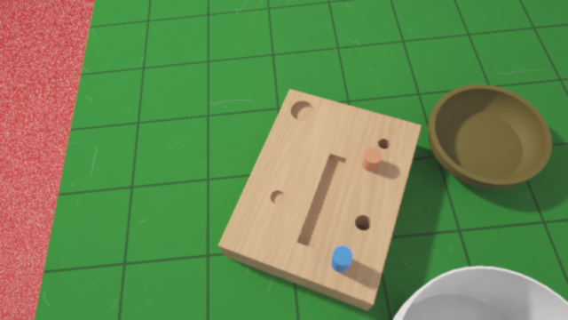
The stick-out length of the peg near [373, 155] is 13 mm.
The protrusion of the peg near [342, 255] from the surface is 19 mm.
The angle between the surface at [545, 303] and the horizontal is 89°.
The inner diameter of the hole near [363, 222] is 10 mm.
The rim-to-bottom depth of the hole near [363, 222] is 20 mm.
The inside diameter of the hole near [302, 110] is 17 mm.
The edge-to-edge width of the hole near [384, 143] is 8 mm.
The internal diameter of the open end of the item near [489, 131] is 75 mm.
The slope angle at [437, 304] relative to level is 0°.
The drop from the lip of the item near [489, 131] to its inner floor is 18 mm.
